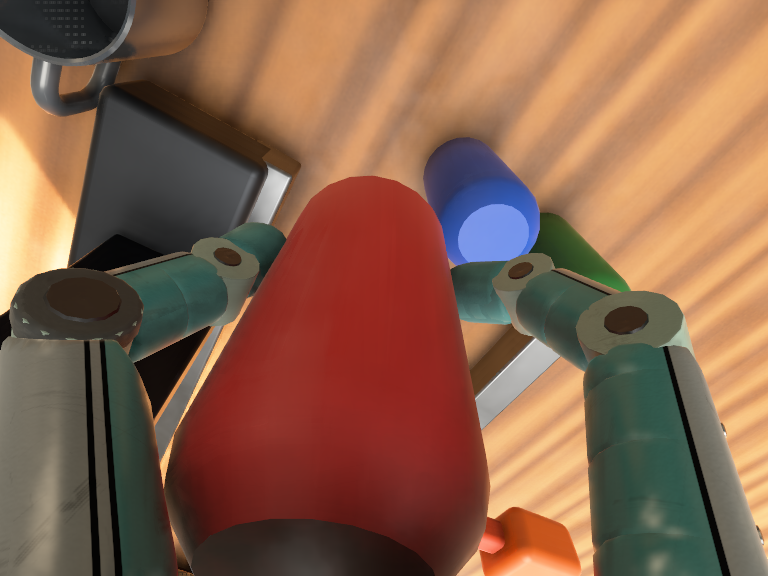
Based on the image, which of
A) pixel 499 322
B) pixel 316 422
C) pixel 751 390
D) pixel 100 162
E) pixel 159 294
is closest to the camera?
pixel 316 422

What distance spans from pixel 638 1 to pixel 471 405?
0.957 ft

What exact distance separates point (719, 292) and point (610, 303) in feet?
1.19

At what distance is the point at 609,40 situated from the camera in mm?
252

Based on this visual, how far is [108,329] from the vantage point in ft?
0.22

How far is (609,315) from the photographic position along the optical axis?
0.252 feet

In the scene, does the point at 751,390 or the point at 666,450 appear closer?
the point at 666,450

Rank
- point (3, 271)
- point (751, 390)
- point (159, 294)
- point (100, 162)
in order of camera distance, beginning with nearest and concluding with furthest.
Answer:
point (159, 294) < point (100, 162) < point (3, 271) < point (751, 390)

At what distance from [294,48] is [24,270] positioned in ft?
0.98

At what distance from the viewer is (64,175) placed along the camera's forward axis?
300mm

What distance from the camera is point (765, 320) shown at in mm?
363

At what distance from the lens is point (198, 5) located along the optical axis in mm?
230

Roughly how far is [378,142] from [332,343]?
9.85 inches

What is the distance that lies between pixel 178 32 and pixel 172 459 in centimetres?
24.6

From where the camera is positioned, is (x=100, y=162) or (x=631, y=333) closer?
(x=631, y=333)

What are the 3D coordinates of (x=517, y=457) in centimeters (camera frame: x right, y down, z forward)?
(15.6, 19.8, 46.9)

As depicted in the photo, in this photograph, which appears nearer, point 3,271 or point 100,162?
point 100,162

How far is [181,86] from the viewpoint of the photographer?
268 millimetres

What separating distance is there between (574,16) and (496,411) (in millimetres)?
312

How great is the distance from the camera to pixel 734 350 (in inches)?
15.04

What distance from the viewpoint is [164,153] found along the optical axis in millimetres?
242

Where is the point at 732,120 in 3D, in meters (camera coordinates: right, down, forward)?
(0.239, -0.115, 0.276)

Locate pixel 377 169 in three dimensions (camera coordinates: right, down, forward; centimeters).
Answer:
(-0.5, -8.7, 29.6)
